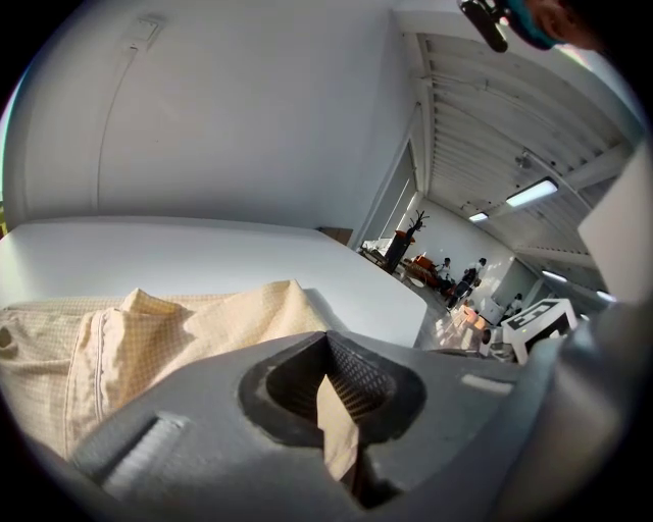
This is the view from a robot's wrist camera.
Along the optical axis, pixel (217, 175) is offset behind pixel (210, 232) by 0.08 m.
